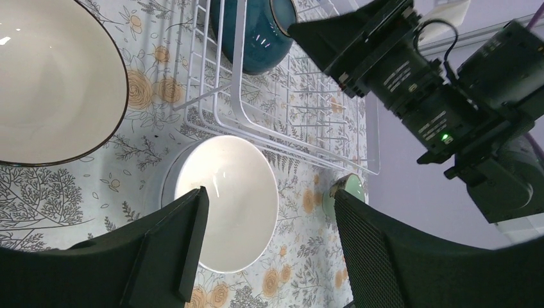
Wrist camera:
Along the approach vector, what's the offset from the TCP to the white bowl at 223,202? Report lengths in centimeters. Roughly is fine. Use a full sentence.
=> Depth-wise, along the approach, the white bowl at 223,202 lies in front of the fingers by 7 cm.
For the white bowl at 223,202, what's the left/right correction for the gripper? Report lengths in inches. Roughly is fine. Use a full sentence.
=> The arm's lateral step to align the jaws with the white bowl at 223,202 is 2 in left.
